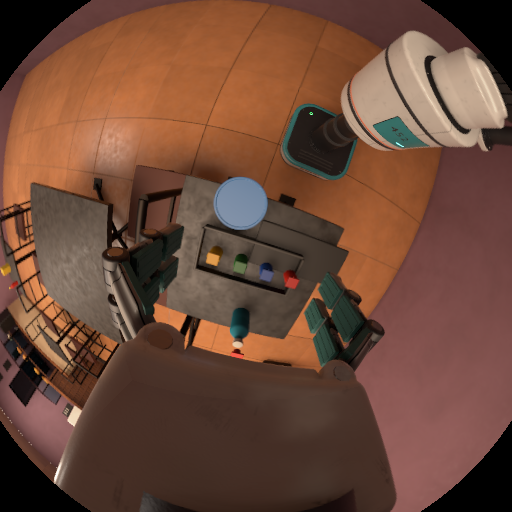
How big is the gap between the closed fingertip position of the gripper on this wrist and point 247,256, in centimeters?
41.1

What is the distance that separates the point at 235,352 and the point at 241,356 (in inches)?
0.87

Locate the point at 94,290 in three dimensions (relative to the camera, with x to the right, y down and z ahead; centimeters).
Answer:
(-96.0, 20.5, 77.7)

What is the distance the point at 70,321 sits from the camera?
2.059m

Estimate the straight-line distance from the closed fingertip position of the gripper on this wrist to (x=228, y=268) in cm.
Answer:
43.6

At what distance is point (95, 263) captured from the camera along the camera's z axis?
27.74 inches

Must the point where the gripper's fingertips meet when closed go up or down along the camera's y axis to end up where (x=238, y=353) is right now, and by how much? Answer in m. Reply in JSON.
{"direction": "down", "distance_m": 0.258}

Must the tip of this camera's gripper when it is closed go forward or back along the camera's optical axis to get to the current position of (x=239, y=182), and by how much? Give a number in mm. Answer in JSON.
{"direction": "forward", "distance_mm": 270}

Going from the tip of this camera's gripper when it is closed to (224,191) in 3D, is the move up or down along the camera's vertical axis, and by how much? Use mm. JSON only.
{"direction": "up", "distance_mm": 174}

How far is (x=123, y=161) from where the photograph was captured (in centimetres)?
114.5

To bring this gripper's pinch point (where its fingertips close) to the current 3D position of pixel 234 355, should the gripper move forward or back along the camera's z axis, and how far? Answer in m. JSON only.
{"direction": "forward", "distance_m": 0.315}

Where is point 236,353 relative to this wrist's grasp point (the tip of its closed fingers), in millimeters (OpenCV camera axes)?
(-50, 257, 312)

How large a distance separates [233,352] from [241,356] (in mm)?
27

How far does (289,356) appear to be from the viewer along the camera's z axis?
6.606ft

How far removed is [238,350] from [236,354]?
0.020 metres

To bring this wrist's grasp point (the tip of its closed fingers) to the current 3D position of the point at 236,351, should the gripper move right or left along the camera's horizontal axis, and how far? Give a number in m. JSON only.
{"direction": "left", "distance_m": 0.051}

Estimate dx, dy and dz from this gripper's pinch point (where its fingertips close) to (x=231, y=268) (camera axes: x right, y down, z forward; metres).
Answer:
(-0.073, 0.024, 0.427)

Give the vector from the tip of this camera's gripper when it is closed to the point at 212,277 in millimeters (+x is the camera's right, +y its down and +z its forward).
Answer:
(-138, 56, 442)

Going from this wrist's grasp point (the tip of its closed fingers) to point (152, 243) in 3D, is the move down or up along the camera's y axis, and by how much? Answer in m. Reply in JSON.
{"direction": "up", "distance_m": 0.022}

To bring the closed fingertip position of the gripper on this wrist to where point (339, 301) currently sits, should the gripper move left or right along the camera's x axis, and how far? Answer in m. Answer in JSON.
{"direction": "right", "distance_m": 0.063}
